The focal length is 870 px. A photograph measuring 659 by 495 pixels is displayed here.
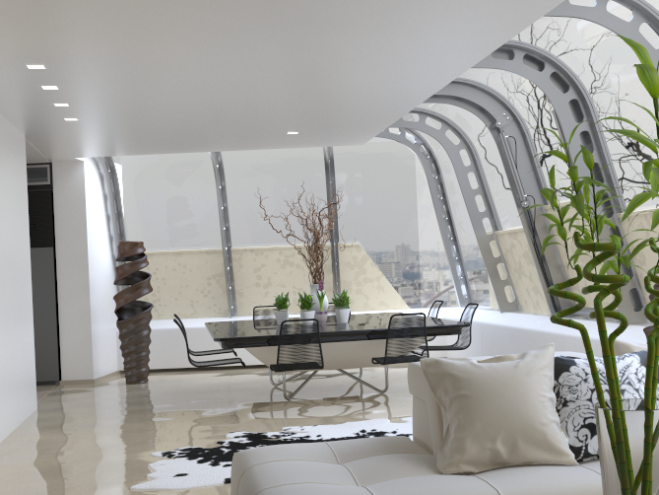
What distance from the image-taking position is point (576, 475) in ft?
11.0

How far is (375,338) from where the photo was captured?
330 inches

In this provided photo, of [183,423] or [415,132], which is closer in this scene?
[183,423]

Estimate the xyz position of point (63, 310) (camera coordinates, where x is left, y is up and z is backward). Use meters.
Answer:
(3.46, -0.82, -11.63)

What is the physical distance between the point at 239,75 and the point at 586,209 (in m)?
5.07

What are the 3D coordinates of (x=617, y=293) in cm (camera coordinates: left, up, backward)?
(-79, -13, -236)

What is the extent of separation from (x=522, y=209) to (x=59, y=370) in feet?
21.0

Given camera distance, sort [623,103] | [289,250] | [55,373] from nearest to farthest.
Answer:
[623,103] < [55,373] < [289,250]

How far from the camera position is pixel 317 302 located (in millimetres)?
9769

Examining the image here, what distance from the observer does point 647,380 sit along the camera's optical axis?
7.04ft

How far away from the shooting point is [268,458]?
3.99 meters

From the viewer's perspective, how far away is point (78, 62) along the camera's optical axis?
6445 millimetres

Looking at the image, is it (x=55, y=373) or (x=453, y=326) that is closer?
(x=453, y=326)

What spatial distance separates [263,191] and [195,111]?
4.08 metres

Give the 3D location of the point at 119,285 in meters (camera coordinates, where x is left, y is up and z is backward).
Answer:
(2.72, -0.50, -11.56)

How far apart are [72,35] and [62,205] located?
6.27 metres

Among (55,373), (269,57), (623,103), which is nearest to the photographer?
(269,57)

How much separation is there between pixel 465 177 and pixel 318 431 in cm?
458

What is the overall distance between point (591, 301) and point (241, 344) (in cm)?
355

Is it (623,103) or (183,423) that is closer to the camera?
(623,103)

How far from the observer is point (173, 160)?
40.6 feet

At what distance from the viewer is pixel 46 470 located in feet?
20.7

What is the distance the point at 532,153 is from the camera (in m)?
9.08
